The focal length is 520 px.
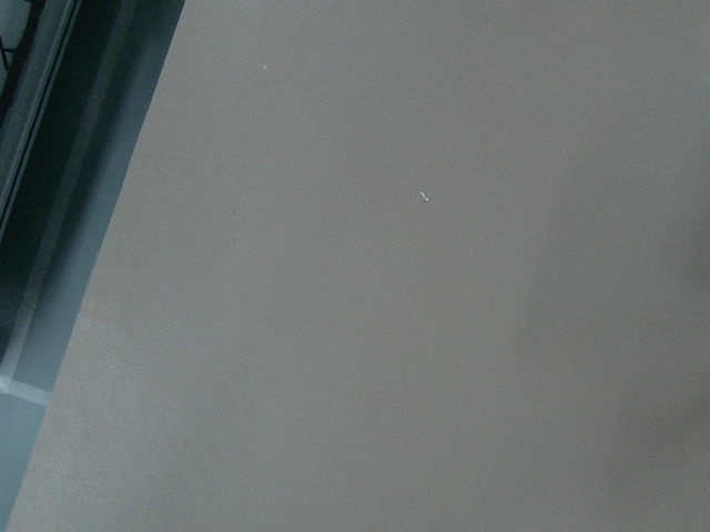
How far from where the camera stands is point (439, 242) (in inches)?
13.79

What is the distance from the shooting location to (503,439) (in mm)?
349

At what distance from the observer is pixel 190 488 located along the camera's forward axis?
0.348 meters

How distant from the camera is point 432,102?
1.155ft

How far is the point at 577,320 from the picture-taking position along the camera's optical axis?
34.9 centimetres

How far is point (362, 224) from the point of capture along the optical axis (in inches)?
13.81

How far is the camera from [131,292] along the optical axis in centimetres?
35.0

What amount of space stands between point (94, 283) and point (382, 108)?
0.229 metres

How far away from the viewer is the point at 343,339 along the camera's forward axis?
35.0cm

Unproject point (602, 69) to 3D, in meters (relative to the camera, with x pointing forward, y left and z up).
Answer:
(0.353, -0.170, 0.137)

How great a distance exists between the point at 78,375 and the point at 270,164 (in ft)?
0.633

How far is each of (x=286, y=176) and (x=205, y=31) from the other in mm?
115

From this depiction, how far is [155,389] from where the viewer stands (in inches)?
13.73

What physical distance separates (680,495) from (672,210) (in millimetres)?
194

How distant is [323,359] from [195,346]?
0.087 meters

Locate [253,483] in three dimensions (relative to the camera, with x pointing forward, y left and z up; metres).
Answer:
(0.348, 0.069, -0.145)

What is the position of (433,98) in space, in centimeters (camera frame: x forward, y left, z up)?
(35.2, -5.3, 11.7)

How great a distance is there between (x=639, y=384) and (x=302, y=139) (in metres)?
0.283
